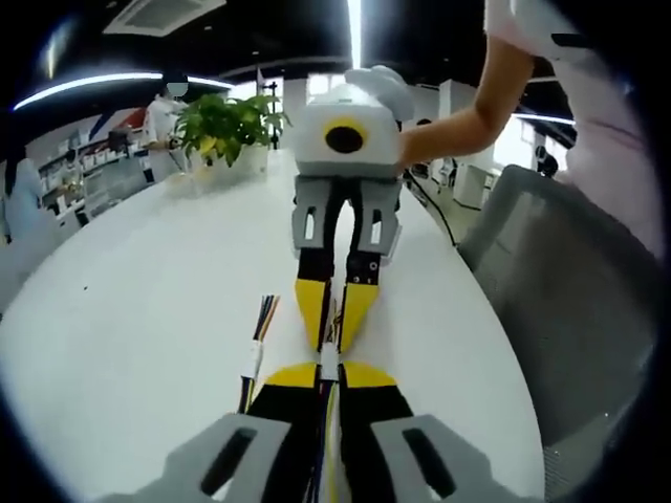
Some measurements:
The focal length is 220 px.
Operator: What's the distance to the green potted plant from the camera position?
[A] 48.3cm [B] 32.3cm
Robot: A
